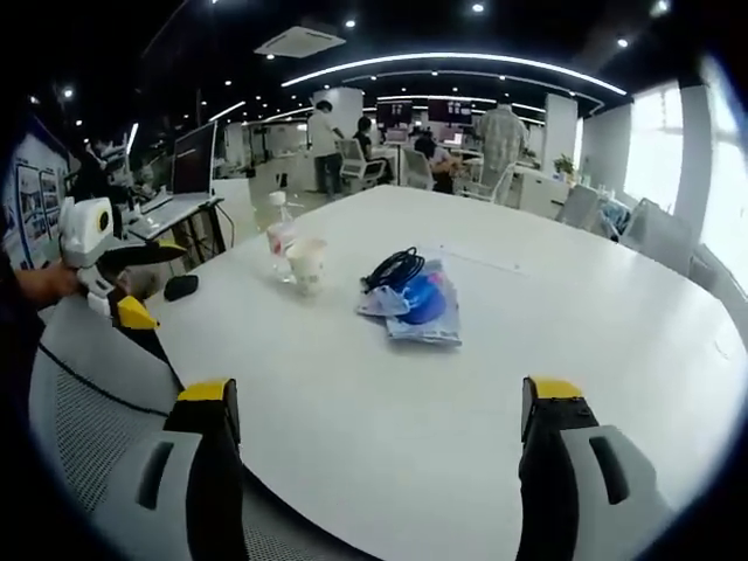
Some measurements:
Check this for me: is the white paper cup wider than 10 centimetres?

Nope

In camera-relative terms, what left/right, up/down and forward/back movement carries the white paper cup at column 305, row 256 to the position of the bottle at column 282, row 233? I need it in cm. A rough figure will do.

left 6, up 5, forward 3

